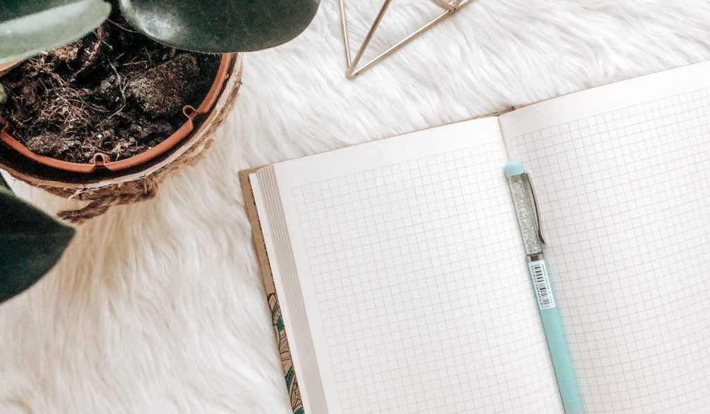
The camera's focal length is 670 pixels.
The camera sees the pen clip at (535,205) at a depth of 0.348 m.
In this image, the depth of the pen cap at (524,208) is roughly 0.350 m.
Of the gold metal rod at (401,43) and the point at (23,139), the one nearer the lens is the point at (23,139).
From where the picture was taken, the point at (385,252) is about 0.348 m away.
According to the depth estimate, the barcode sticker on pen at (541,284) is 0.348 m from the camera.
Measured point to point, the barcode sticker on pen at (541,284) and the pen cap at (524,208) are 0.041 m apart.
